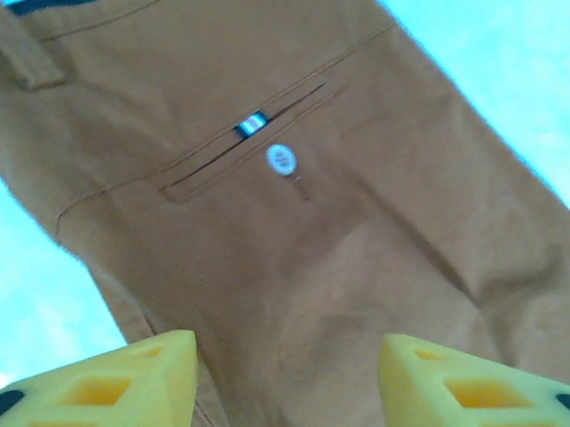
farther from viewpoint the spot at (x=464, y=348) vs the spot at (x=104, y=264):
the spot at (x=464, y=348)
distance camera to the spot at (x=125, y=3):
0.218 metres
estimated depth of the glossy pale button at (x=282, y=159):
0.226 metres
